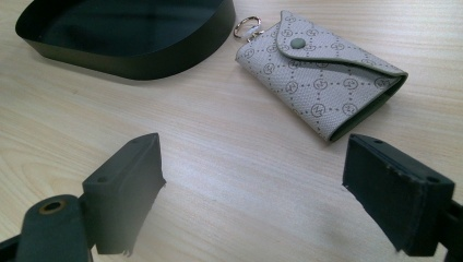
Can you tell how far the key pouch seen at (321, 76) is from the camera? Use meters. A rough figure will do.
About 0.15 meters.
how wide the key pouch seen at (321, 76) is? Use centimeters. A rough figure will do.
roughly 6 centimeters
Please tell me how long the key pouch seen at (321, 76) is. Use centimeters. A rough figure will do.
Around 10 centimeters, longest side.
